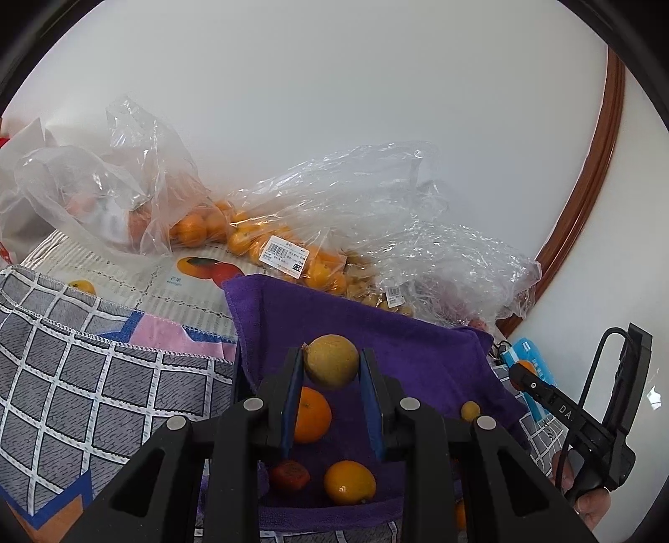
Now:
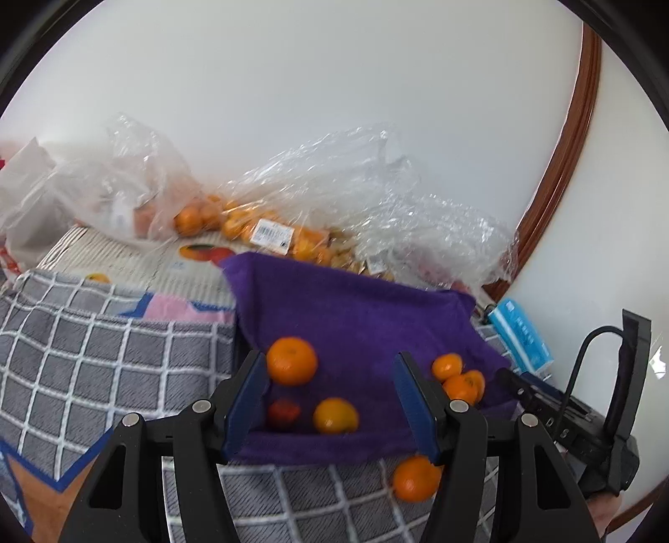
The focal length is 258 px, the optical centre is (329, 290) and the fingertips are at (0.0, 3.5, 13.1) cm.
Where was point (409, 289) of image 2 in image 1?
[428, 326]
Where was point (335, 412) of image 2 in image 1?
[349, 478]
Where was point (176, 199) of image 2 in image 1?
[177, 204]
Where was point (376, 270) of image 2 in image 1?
[394, 304]
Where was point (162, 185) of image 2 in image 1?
[158, 187]
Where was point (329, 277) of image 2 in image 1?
[346, 310]
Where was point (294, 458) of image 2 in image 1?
[301, 528]
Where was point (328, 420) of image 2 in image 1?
[342, 486]
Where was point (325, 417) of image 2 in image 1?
[338, 483]
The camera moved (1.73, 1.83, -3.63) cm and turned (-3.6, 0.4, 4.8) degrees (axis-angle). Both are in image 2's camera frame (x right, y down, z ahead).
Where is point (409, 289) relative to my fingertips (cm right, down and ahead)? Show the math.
In image 1: (428, 326)
Lens distortion: too large to triangulate
Estimated depth ≈ 35.4 cm
Right of the camera ≈ 11.3 cm
Down from the camera ≈ -0.1 cm
Offset = (right, down, depth) − fingertips = (11.3, -0.1, 35.4) − (0.0, 3.5, 13.1) = (11.3, -3.6, 22.3) cm
Between the fingers? no
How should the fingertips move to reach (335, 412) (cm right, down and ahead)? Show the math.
In image 1: (349, 478)
Lens distortion: too large to triangulate
Estimated depth ≈ 16.6 cm
Right of the camera ≈ 0.4 cm
Down from the camera ≈ 8.6 cm
Offset = (right, down, depth) − fingertips = (0.4, 8.6, 16.6) − (0.0, 3.5, 13.1) = (0.4, 5.1, 3.5) cm
Between the fingers? no
